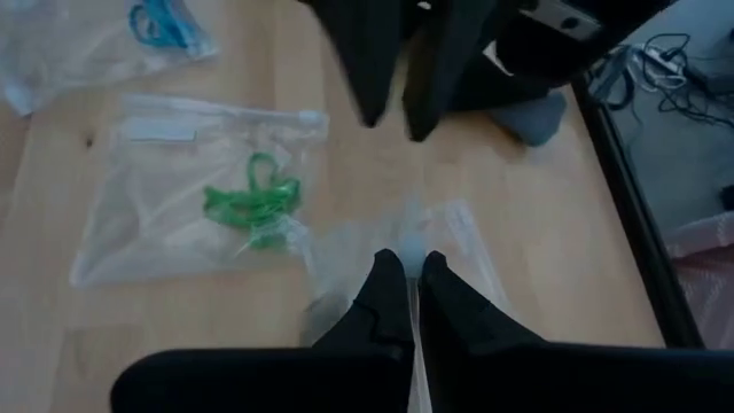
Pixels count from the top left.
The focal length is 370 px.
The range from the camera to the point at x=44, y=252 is 23.7 centimetres.
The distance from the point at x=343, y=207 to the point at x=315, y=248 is 4.2 centimetres.
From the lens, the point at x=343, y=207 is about 30.4 centimetres away.
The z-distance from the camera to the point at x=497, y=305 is 31.0 centimetres.
